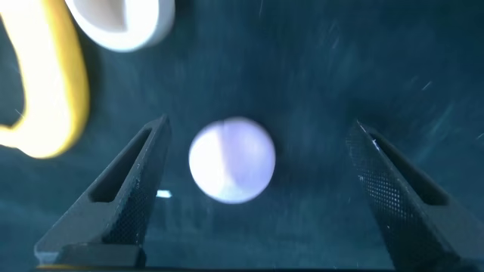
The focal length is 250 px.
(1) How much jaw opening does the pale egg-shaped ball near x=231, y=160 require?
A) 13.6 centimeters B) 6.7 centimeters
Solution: B
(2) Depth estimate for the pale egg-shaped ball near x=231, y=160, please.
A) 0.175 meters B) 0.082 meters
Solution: A
